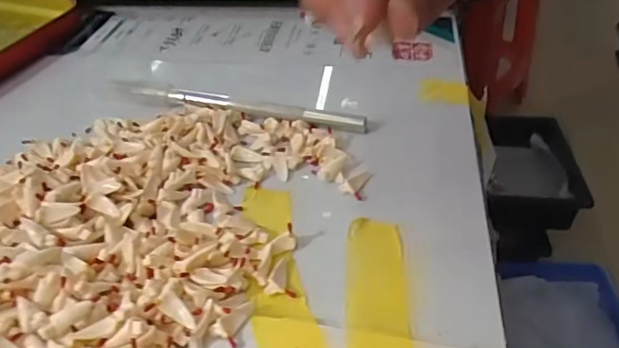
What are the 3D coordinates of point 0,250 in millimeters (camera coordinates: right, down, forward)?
(-106, 26, 179)

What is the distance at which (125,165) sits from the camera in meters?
0.219

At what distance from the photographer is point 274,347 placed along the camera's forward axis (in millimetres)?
163

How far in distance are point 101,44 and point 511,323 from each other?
3.130ft

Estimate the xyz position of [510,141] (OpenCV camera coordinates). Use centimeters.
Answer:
(47.1, -7.7, 128.2)

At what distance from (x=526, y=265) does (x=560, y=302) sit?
0.291 ft

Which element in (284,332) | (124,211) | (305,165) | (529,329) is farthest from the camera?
(529,329)

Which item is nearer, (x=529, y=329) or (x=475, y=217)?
(x=475, y=217)

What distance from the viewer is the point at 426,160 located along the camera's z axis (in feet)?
0.766

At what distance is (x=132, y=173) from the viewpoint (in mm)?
221

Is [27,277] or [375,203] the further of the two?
[375,203]

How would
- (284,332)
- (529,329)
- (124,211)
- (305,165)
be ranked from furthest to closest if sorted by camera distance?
(529,329)
(305,165)
(124,211)
(284,332)

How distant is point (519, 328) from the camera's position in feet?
3.436

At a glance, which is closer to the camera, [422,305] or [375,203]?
[422,305]

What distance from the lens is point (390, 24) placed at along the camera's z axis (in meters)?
0.145

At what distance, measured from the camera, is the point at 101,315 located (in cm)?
16.5

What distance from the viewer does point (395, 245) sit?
0.199 meters

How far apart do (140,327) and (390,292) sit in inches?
3.22

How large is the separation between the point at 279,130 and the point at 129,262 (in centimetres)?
9.6

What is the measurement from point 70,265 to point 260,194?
0.078 metres

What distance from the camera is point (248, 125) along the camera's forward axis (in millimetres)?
252

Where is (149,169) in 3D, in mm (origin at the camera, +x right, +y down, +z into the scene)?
(-67, -2, 223)

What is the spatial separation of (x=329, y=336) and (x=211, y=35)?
0.235 m
